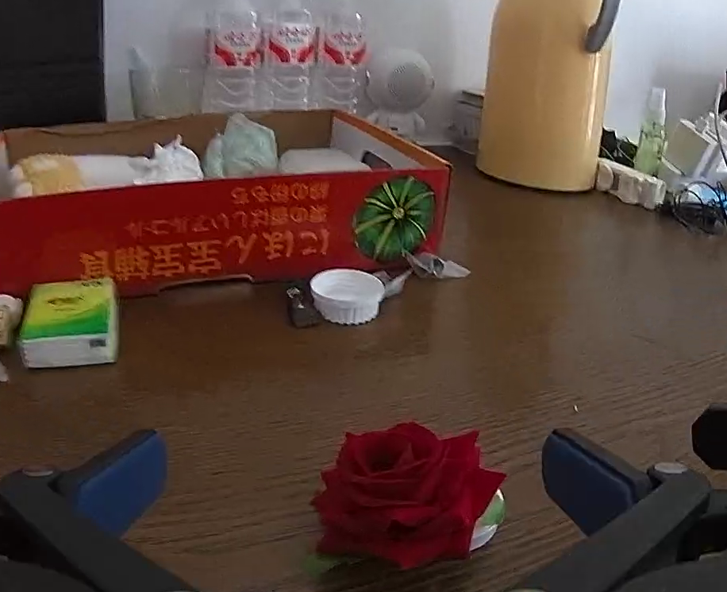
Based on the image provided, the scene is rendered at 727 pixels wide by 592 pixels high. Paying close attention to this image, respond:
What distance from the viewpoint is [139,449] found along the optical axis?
4.66 inches

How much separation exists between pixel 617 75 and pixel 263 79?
58.2 centimetres

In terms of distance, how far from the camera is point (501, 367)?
0.305 metres

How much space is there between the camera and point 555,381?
295 millimetres

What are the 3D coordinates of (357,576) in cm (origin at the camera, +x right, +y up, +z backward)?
(-0.2, -9.4, -18.4)

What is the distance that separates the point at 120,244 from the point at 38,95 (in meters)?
0.292

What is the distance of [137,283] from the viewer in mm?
338

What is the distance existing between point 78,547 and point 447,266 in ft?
1.170

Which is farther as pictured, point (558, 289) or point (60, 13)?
point (60, 13)

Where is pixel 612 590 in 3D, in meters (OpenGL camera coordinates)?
(0.031, -0.037, -0.063)

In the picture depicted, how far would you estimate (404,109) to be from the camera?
699 millimetres

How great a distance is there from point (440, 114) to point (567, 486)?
0.723 m

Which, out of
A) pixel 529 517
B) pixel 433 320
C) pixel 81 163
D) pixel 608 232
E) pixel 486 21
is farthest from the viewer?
pixel 486 21

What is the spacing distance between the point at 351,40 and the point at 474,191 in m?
0.233

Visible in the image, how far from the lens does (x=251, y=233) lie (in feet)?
1.154

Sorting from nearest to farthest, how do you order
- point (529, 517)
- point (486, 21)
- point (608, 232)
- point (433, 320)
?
point (529, 517) → point (433, 320) → point (608, 232) → point (486, 21)

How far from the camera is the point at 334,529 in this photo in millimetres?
174

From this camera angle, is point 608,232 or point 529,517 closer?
point 529,517

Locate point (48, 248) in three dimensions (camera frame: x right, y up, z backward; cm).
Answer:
(-18.0, 2.7, -30.5)

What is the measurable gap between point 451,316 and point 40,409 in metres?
0.234

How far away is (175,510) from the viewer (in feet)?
0.665

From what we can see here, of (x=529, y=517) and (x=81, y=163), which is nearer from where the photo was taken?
(x=529, y=517)

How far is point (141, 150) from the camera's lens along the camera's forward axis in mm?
507
